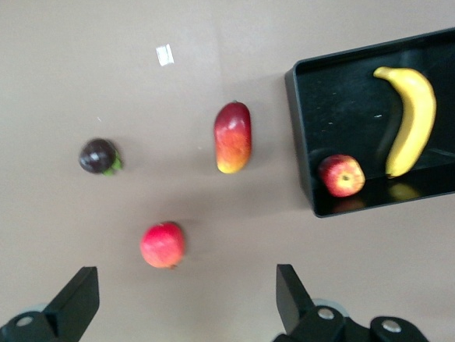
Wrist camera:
**Question:** Gripper-to-small white scrap at column 164, row 55 alignment offset, please.
[A] right 6.4 centimeters / down 20.6 centimeters
[B] left 6.4 centimeters / down 20.6 centimeters
[C] left 6.4 centimeters / up 20.6 centimeters
[D] right 6.4 centimeters / up 20.6 centimeters
**Answer:** C

**Question:** For alignment with the apple at column 341, row 174, how should the TCP move sideways and vertically in the tool frame?
[A] right 22.9 centimeters / up 0.6 centimeters
[B] left 22.9 centimeters / up 0.6 centimeters
**Answer:** A

**Question:** Report the distance the small white scrap at column 164, row 55 lies ahead of the fingertips along the gripper's heading.
[A] 80.3 centimeters
[B] 37.0 centimeters
**Answer:** B

**Question:** Estimate how much forward motion is left before the fingertips come level with the apple at column 341, row 174.
[A] 54.5 centimeters
[B] 33.3 centimeters
**Answer:** B

